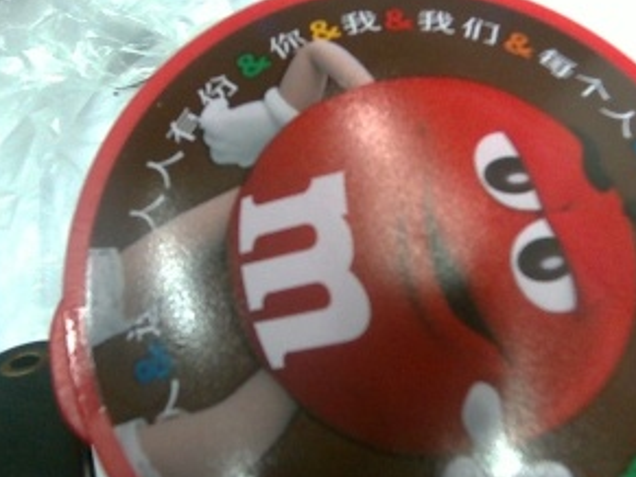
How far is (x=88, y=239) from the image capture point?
0.04m

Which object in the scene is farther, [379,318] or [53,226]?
[53,226]

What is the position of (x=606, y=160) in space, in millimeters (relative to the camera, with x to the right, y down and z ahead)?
(25, -7, 41)

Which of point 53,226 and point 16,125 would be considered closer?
point 16,125

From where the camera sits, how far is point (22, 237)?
0.18 metres

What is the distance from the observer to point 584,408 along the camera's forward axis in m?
0.04

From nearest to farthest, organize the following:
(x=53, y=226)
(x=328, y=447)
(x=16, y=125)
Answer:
1. (x=328, y=447)
2. (x=16, y=125)
3. (x=53, y=226)

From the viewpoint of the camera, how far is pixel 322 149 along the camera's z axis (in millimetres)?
40

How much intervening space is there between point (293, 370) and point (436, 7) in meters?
0.04

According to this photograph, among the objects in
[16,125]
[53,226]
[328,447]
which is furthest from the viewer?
[53,226]

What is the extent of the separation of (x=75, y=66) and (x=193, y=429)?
0.18 meters

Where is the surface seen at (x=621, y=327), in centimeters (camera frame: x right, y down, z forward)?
(2.4, 0.7, 3.7)

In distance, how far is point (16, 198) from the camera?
5.90 inches

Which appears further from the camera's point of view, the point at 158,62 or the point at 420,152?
the point at 158,62

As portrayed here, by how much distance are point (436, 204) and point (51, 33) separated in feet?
0.59

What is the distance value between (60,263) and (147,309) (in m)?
0.16

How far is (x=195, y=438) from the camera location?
0.114ft

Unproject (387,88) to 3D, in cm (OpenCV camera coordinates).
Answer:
(0.6, -1.3, 4.2)

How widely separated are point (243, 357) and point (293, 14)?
0.03m

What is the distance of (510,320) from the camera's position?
37 millimetres

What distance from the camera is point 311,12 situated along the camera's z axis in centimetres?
4.6

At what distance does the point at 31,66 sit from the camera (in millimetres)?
163
